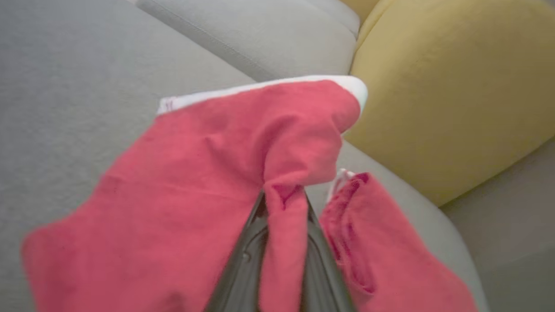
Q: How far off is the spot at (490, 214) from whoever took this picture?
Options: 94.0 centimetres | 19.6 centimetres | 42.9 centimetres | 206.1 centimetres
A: 42.9 centimetres
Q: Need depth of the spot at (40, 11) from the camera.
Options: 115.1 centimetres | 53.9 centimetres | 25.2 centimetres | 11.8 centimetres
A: 25.2 centimetres
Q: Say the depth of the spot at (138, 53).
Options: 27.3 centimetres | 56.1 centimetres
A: 27.3 centimetres
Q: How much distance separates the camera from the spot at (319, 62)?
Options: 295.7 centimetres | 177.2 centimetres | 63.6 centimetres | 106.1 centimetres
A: 63.6 centimetres
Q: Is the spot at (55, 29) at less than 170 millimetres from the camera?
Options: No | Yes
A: No
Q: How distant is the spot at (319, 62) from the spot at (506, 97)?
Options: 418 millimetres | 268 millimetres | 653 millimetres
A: 418 millimetres
